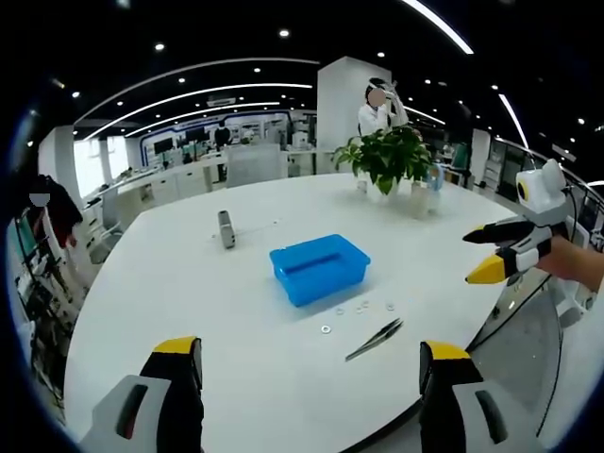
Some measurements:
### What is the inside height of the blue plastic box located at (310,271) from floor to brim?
49 millimeters

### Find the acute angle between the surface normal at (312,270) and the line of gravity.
3°

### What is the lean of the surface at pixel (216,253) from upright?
90°

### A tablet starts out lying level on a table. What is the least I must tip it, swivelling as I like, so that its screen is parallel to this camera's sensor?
63°

